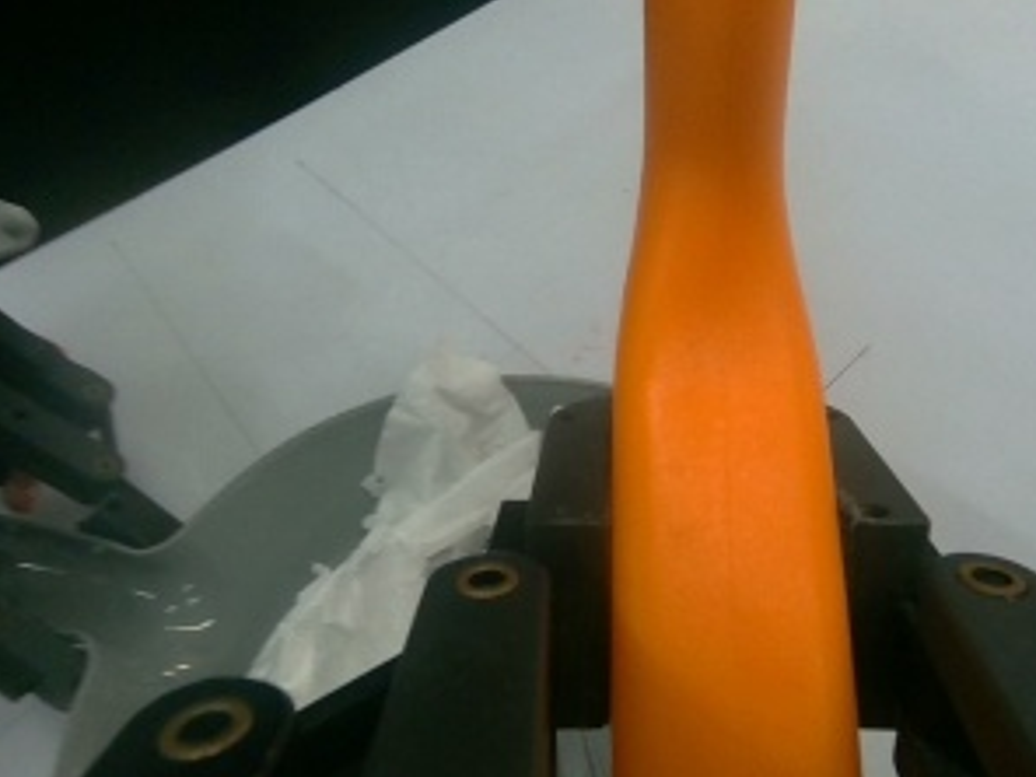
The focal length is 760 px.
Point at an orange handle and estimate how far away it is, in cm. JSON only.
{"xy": [733, 659], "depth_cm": 7.0}
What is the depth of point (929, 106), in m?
0.310
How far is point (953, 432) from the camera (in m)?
0.218
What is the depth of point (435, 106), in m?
0.381
